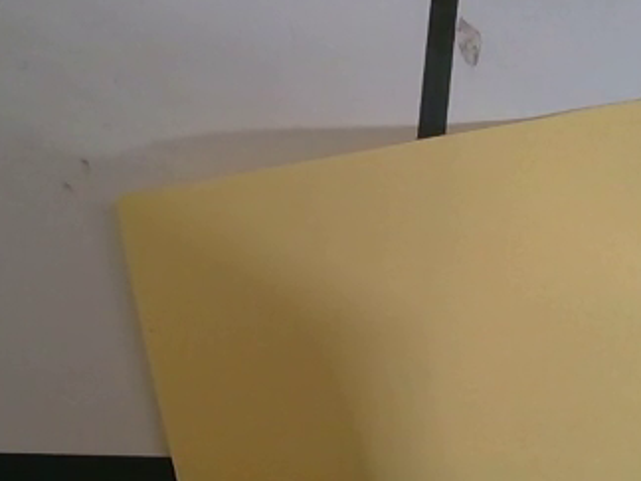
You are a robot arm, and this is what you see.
* **est. distance pixel column 119, row 392 to the sheet seen at column 543, row 335 (inches):** 2
* **the sheet seen at column 543, row 335 depth (from camera) (inches):** 4
* **pixel column 545, row 94 depth (from camera) (inches):** 4
* **pixel column 541, row 137 depth value (inches):** 4
* **distance from camera to pixel column 307, row 129 (inches):** 4
* **depth of pixel column 491, row 379 (inches):** 4
